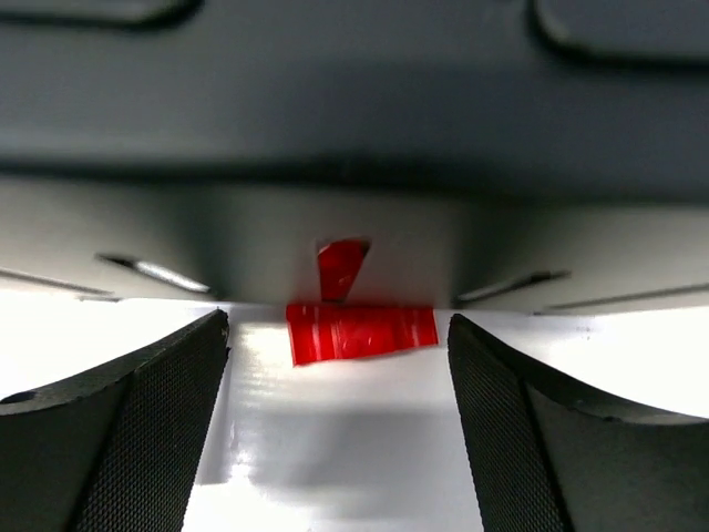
Query: What is the direct line distance between pixel [280, 398] and pixel [139, 426]?
a: 12.0 cm
b: 6.7 cm
c: 21.6 cm
d: 38.8 cm
Result: b: 6.7 cm
Query: Pixel [34, 259] or pixel [280, 398], which one's closer?
a: pixel [280, 398]
b: pixel [34, 259]
Result: b: pixel [34, 259]
Query: So is the red lego at [360, 330] further from the camera than 7.7 cm, would you say?
a: Yes
b: No
Result: a: Yes
Query: Depth order question: does pixel [139, 426] come after pixel [212, 343] going away from the camera?
a: No
b: Yes
Result: a: No
Query: Pixel [34, 259] from the red lego at [360, 330], distance?
a: 9.0 cm
b: 4.7 cm
c: 32.2 cm
d: 17.0 cm
Result: a: 9.0 cm
Query: What is the distance between the camera and pixel [232, 419]?
a: 15.0 cm
b: 21.8 cm
Result: a: 15.0 cm
Query: What distance separates pixel [209, 318] from the camera?
a: 27.7 cm
b: 13.6 cm
c: 19.4 cm
Result: b: 13.6 cm
Query: Let me know the depth of pixel [212, 446].
a: 7.2 cm
b: 14.8 cm
Result: b: 14.8 cm
